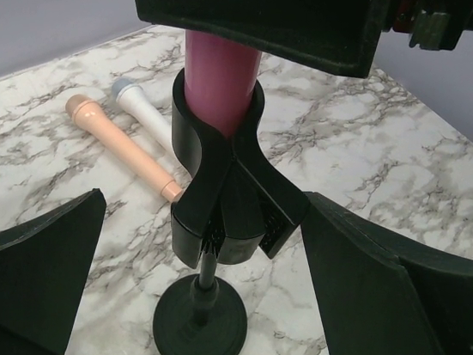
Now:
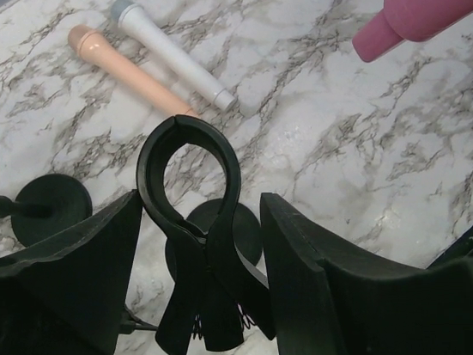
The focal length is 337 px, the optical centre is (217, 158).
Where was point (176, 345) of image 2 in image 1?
moved
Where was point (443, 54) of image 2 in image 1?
[408, 160]
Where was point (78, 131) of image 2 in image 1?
[54, 190]
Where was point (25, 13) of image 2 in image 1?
[30, 81]
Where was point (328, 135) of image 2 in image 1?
hidden
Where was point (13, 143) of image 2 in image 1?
out of view
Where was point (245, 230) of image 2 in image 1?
[217, 313]
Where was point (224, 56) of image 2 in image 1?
hidden
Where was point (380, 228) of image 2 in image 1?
hidden
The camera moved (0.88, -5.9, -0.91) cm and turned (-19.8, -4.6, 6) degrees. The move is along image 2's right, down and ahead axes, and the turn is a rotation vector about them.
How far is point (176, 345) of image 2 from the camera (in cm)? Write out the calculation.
In image 1: it moved, so can't triangulate
Depth ≈ 13.4 cm
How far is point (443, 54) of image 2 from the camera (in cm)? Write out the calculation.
In image 1: (408, 160)
Lens distortion: small
Without the rotation = (408, 160) rotated by (19.8, 4.6, -6) degrees = (454, 11)
Disparity in y = 11 - 54 = -43 px
Pixels from centre = 11 - 158 = -147 px
Depth = (focal length · move down - pixels from centre · move ahead) / disparity = (337 · (-5.9) - (-147) · (-0.91)) / (-43) = (-1988.3 - 133.77) / (-43) = -2122.07 / (-43) = 49.4 cm
